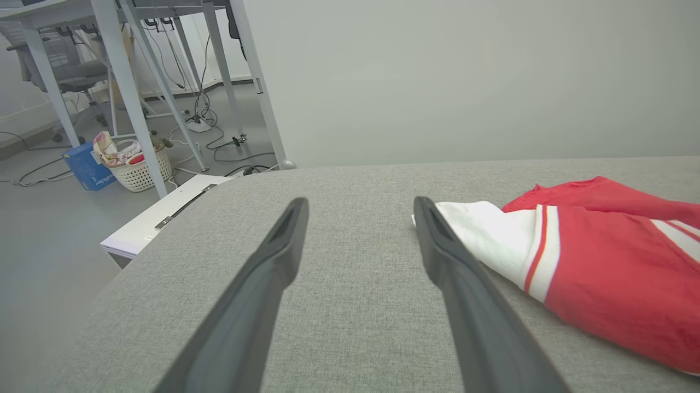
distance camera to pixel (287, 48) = 21.5 inches
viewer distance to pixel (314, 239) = 10.8 inches
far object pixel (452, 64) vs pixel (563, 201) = pixel (452, 64)
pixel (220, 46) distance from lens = 49.8 inches
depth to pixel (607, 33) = 16.8 inches
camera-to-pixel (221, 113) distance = 82.7 inches
